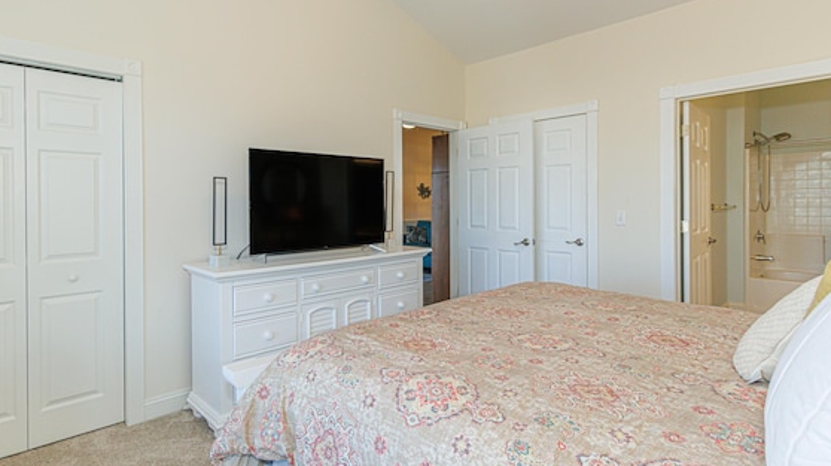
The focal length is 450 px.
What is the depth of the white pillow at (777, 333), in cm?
112.5
